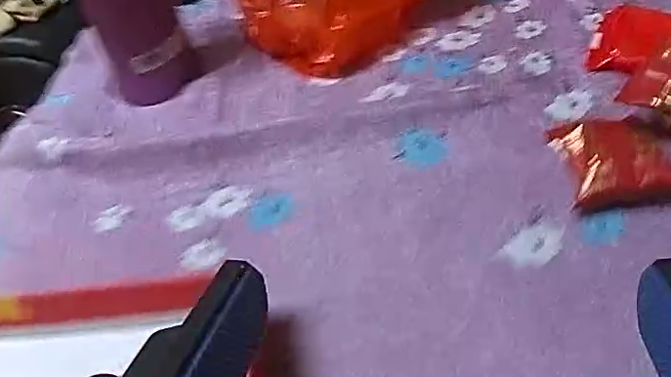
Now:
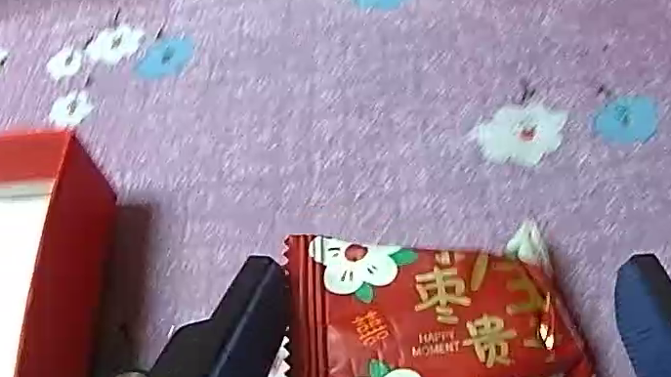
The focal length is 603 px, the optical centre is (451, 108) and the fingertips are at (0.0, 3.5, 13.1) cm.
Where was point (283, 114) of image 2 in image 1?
[374, 245]
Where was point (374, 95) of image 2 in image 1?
[436, 226]
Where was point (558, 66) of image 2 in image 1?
[554, 195]
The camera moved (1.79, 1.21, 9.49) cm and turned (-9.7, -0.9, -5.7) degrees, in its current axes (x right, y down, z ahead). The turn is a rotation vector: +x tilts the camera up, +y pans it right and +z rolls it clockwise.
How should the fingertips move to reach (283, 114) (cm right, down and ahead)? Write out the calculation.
Same point in image 1: (374, 245)
Lens distortion: small
Corrected for the turn = (374, 245) rotated by (9.7, 0.9, 5.7) degrees = (377, 133)
Shift in x = 377 − 283 = 94 px
Pixels from centre = 377 − 451 = -74 px
Depth = (focal length × move right − pixels from centre × move ahead) / shift = (603 × 1.79 − (-74) × 9.49) / 94 = (1079.37 − (-702.26)) / 94 = 1781.63 / 94 = 19.0 cm
Right of the camera = (x − centre x) × depth / focal length = (283 − 451) × 19.0 / 603 = -5.3 cm
Down from the camera = (y − centre y) × depth / focal length = (114 − 108) × 19.0 / 603 = 0.2 cm
From the fingertips = (right, down, depth) − fingertips = (-5.3, 0.2, 19.0) − (0.0, 3.5, 13.1) = (-5.3, -3.3, 5.9) cm
Would closing now pinch that exact spot? no
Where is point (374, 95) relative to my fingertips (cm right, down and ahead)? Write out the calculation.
Same point in image 1: (436, 226)
Lens distortion: small
Corrected for the turn = (436, 226) rotated by (9.7, 0.9, 5.7) degrees = (439, 121)
Shift in x = 439 − 374 = 65 px
Pixels from centre = 439 − 451 = -12 px
Depth = (focal length × move right − pixels from centre × move ahead) / shift = (603 × 1.79 − (-12) × 9.49) / 65 = (1079.37 − (-113.88)) / 65 = 1193.25 / 65 = 18.4 cm
Right of the camera = (x − centre x) × depth / focal length = (374 − 451) × 18.4 / 603 = -2.3 cm
Down from the camera = (y − centre y) × depth / focal length = (95 − 108) × 18.4 / 603 = -0.4 cm
From the fingertips = (right, down, depth) − fingertips = (-2.3, -0.4, 18.4) − (0.0, 3.5, 13.1) = (-2.3, -3.9, 5.3) cm
Would closing now pinch that exact spot? no
